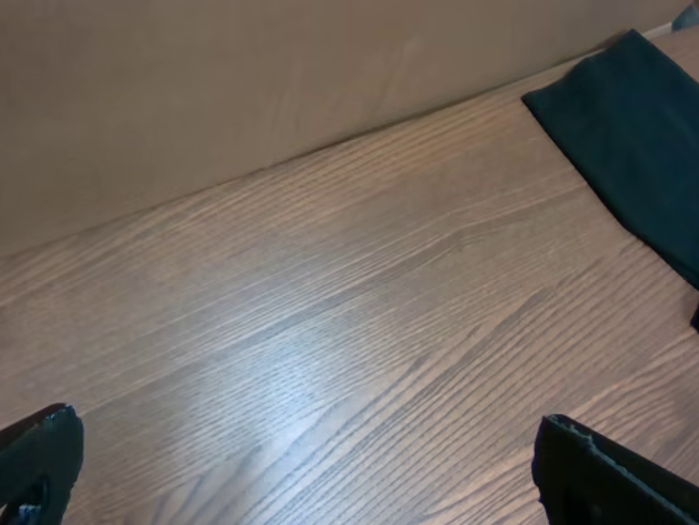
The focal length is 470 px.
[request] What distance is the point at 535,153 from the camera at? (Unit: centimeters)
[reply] ~63.0 centimeters
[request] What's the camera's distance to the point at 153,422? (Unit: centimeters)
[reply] ~39.5 centimeters
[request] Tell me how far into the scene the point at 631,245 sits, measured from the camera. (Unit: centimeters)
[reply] ~60.8 centimeters
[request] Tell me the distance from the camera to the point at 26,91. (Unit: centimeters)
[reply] ~26.5 centimeters
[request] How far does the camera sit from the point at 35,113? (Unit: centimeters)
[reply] ~28.2 centimeters
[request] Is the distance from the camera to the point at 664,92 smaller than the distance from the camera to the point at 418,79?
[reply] no
